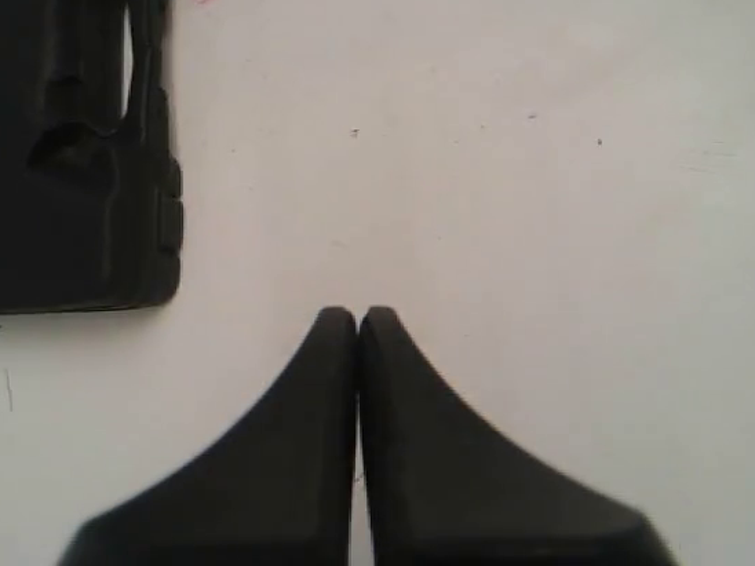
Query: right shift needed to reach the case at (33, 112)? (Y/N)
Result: N
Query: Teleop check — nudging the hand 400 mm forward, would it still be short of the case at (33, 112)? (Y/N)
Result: N
